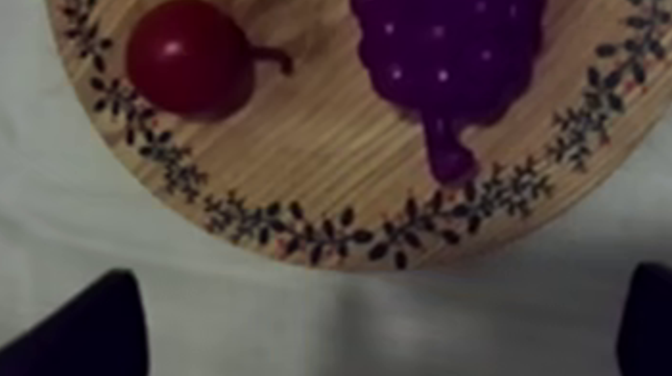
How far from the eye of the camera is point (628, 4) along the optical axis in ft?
0.86

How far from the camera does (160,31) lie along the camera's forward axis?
0.29m

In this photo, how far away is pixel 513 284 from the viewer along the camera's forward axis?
0.30 meters

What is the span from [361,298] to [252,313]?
0.06 m

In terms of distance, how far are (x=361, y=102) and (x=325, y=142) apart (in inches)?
0.93

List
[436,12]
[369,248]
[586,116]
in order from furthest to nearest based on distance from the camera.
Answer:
[369,248] → [586,116] → [436,12]

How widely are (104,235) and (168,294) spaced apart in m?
0.05

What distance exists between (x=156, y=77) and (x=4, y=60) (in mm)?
152

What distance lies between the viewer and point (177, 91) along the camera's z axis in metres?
0.30

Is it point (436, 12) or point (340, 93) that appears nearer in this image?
point (436, 12)

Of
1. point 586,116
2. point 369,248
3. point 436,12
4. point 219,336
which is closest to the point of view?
point 436,12

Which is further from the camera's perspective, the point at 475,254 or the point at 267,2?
the point at 267,2

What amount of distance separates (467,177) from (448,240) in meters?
0.03

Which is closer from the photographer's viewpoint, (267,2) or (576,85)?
(576,85)

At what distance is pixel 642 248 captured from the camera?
0.28 metres

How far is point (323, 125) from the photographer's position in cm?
32.1

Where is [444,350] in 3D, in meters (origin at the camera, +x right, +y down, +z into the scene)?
(0.047, 0.072, 0.320)

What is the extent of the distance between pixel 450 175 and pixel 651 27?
96 millimetres

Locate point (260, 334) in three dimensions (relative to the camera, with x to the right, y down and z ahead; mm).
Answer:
(-37, 71, 353)

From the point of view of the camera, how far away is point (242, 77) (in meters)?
0.32

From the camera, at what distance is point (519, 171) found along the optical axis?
0.939 feet

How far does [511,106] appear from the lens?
28.6 centimetres

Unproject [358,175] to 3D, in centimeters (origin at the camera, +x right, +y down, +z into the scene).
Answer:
(0.9, -0.5, 31.5)
